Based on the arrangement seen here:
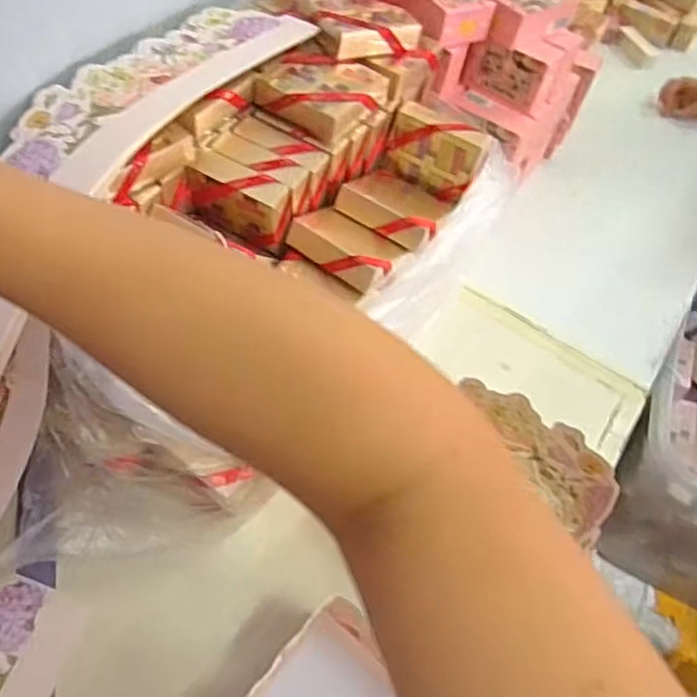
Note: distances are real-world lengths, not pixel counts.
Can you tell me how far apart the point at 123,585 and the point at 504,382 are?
0.50 m

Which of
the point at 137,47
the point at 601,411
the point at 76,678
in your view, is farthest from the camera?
the point at 601,411

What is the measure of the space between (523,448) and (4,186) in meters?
0.59

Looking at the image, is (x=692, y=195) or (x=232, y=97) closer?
(x=232, y=97)

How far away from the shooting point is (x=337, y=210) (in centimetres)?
75.1

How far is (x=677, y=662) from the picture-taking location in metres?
1.11

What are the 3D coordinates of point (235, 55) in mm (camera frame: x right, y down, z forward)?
(-125, -321, 685)

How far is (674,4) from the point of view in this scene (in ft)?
4.54

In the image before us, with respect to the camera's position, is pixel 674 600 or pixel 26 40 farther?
pixel 674 600

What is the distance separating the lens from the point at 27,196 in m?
0.19

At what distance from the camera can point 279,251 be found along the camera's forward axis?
2.330 ft

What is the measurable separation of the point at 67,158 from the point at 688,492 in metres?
0.90

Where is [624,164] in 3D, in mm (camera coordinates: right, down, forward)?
(466, -319, 1148)

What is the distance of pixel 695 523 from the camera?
100.0 cm

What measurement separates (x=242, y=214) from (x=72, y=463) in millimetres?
307

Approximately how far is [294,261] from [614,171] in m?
0.68

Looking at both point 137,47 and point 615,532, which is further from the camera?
point 615,532

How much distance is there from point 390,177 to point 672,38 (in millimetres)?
936

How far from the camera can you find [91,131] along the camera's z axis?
60.3cm

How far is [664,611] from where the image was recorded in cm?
113.4

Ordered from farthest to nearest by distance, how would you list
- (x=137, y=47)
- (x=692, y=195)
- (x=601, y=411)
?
(x=692, y=195)
(x=601, y=411)
(x=137, y=47)

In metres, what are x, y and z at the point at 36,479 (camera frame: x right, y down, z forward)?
(-0.310, 0.128, 0.628)

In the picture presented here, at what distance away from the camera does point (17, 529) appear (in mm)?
608
